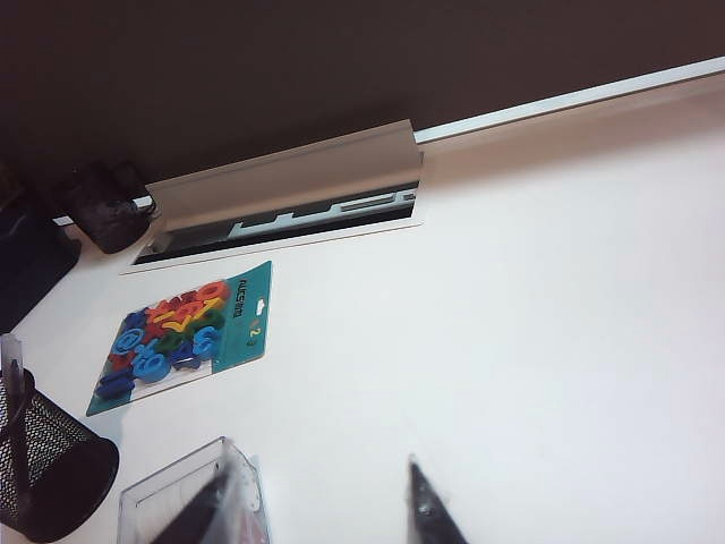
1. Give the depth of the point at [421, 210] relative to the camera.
approx. 0.504 metres
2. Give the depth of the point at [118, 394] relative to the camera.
approx. 0.467 metres
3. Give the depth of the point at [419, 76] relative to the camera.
approx. 0.536 metres
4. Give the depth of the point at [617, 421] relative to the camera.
approx. 0.288 metres
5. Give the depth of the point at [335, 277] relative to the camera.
approx. 0.477 metres
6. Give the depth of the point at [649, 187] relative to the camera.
approx. 0.411 metres
